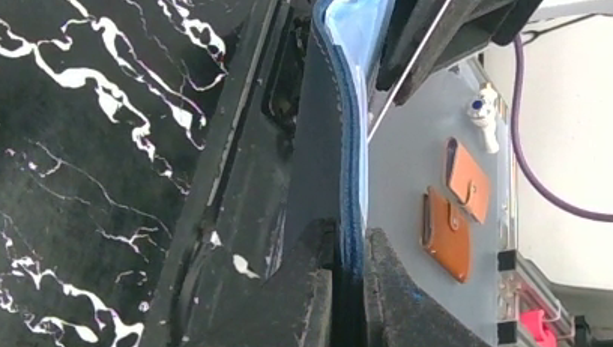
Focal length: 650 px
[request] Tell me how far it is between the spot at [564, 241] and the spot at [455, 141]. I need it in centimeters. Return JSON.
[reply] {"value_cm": 193.9}
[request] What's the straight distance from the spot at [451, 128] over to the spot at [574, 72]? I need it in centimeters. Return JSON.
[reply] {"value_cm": 236.7}
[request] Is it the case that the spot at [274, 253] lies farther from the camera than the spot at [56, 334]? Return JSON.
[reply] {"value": true}
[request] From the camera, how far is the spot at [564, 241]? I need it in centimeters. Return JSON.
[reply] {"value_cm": 255.0}
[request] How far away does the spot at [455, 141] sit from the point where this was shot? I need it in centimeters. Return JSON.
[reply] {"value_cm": 83.3}
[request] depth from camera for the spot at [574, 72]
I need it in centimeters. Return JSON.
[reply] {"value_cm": 294.4}
